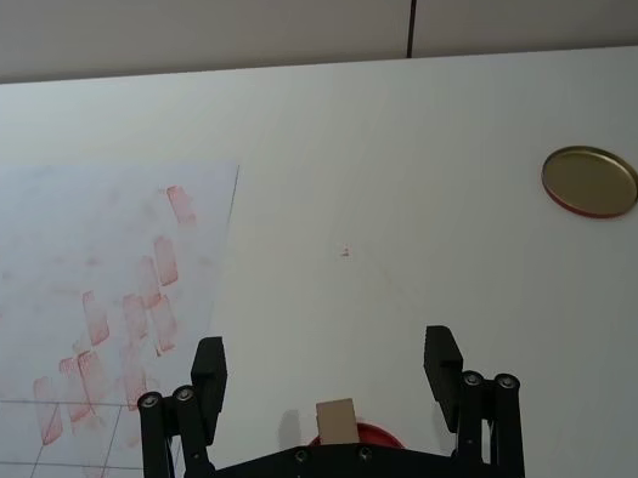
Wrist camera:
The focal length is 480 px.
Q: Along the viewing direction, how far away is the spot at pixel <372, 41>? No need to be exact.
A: 43 centimetres
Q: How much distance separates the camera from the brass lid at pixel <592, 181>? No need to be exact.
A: 35 centimetres
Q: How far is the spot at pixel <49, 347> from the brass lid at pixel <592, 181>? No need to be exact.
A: 39 centimetres
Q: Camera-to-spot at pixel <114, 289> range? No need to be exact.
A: 32 centimetres
